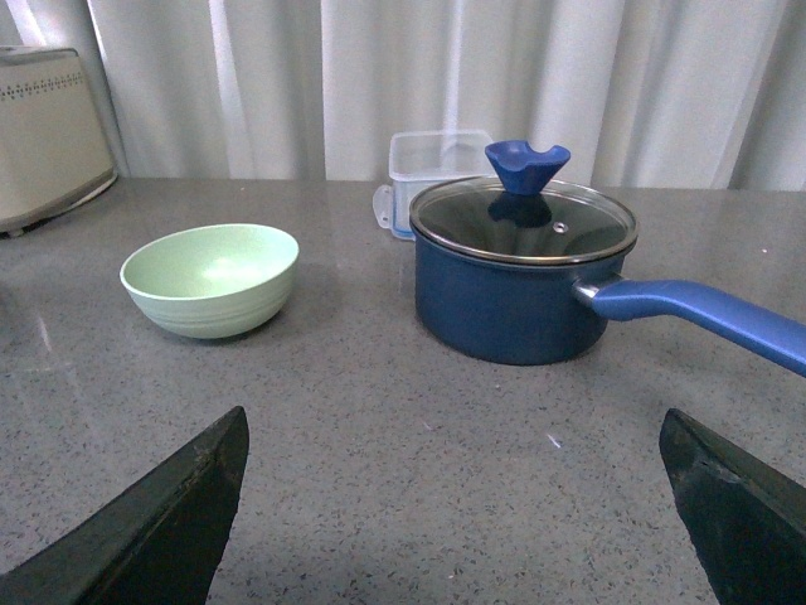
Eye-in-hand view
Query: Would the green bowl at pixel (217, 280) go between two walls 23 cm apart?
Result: Yes
